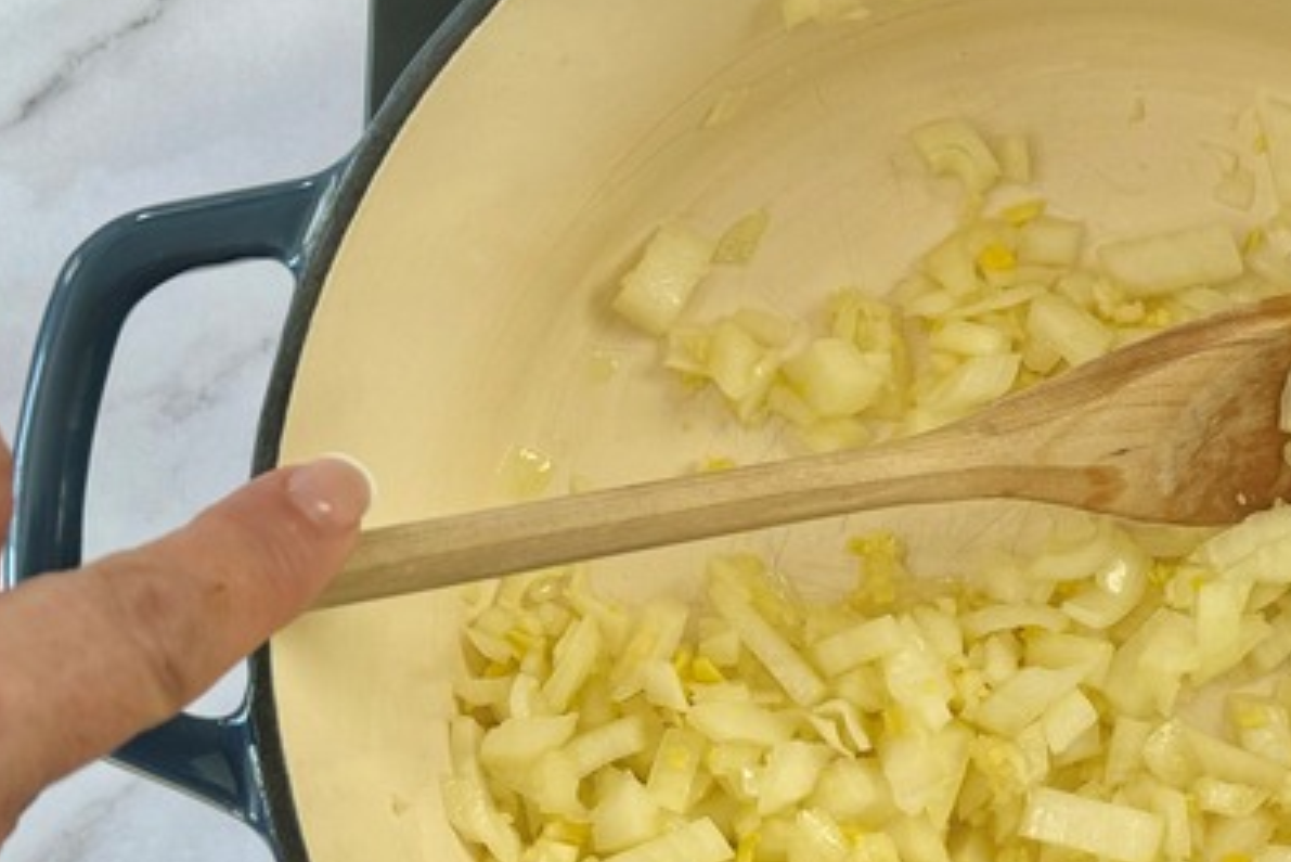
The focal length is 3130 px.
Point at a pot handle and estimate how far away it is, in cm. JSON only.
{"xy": [79, 401], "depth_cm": 47.6}
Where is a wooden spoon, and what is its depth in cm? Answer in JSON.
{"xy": [1012, 450], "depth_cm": 52.8}
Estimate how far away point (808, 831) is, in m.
0.541
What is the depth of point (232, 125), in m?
0.600
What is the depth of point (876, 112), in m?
0.593
